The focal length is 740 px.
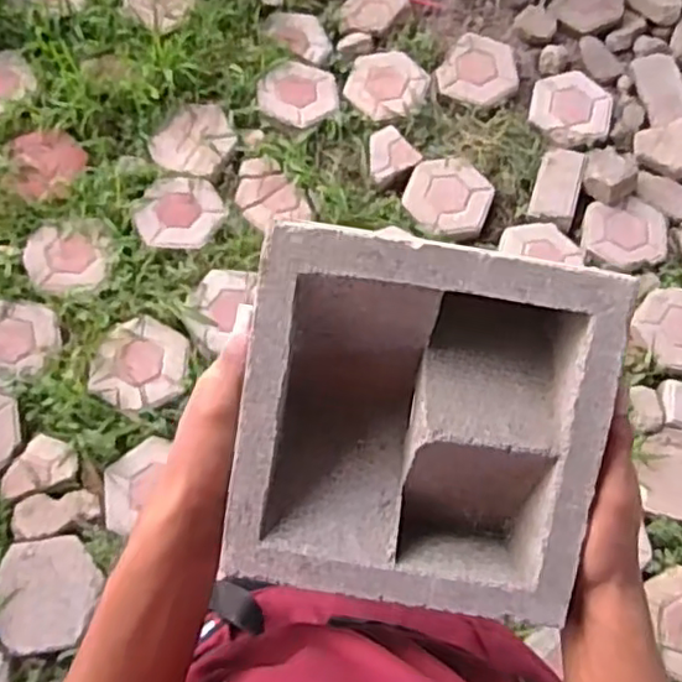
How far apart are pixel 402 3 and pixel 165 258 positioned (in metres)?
0.933

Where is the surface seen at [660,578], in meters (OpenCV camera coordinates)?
(0.630, 0.468, 1.442)

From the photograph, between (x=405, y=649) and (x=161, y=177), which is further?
(x=161, y=177)

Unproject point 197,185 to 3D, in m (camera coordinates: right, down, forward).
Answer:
(-0.332, -0.363, 1.749)

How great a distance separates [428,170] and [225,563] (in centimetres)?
149.8

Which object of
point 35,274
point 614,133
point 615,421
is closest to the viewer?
point 615,421

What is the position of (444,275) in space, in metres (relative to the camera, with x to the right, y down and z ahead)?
(0.055, -0.034, 0.387)

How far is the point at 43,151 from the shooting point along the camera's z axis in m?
1.751

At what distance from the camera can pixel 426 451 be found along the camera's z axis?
1.351 ft

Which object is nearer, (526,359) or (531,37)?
(526,359)

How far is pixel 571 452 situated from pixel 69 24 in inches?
72.69

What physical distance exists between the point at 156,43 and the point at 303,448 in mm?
1614

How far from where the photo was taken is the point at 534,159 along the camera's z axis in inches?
70.91

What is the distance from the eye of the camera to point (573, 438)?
39.7 cm

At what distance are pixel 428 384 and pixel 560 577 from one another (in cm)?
13.0

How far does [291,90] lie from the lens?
1861mm

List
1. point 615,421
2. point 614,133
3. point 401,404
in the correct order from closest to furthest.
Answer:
point 615,421 → point 401,404 → point 614,133

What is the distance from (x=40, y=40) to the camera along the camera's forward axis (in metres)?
1.789

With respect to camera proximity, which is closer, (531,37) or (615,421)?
(615,421)

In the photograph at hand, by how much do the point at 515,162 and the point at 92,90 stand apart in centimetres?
102.4

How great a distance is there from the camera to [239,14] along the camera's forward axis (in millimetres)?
1911

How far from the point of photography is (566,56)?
1.895 meters

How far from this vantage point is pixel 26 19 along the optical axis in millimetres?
1801
